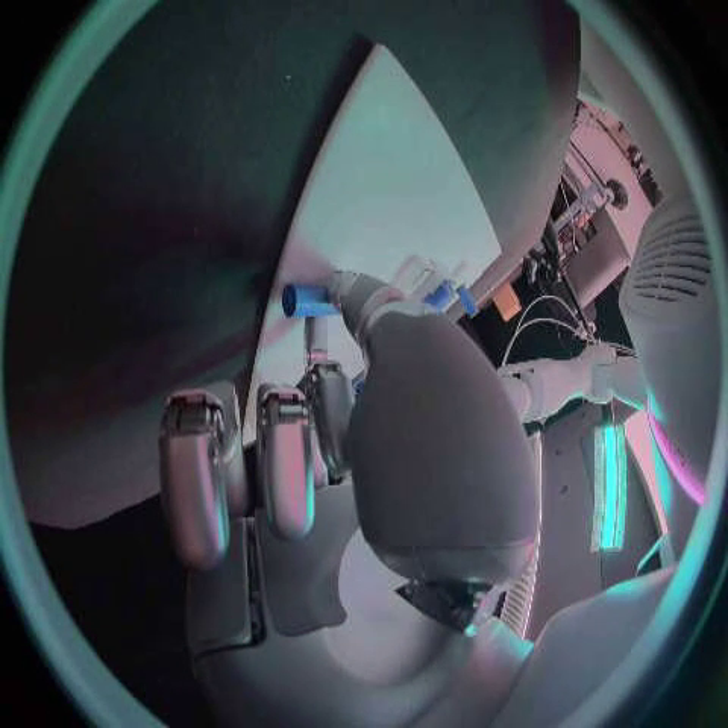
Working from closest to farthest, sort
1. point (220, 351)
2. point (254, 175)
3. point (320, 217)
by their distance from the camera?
point (254, 175)
point (320, 217)
point (220, 351)

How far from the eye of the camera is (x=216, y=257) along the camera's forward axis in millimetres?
68

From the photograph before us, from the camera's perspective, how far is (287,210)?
0.239 ft

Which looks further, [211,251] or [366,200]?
[366,200]

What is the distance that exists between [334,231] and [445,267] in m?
0.165

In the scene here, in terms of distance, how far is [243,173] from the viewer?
0.051 m

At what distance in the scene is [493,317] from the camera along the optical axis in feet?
7.907

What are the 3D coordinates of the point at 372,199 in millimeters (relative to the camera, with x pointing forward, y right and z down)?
(89, 6, -65)

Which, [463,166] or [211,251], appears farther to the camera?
[463,166]

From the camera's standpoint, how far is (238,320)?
0.339 feet

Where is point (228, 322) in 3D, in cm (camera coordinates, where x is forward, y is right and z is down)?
(9.8, -7.2, -1.8)

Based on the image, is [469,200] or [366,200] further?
[469,200]

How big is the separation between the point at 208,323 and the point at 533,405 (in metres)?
0.533

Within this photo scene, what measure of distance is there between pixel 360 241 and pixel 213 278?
7.8 cm

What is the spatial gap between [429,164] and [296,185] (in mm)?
72

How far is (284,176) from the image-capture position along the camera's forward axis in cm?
6.1

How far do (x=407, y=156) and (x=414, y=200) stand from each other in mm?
29

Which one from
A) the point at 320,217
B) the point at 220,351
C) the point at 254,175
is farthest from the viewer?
the point at 220,351

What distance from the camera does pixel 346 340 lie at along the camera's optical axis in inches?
8.44

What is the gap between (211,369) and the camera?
4.56 inches

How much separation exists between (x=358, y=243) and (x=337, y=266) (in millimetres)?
16

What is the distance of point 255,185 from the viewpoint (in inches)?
2.24

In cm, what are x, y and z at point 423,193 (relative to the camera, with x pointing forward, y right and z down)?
(10.3, 3.8, -8.1)
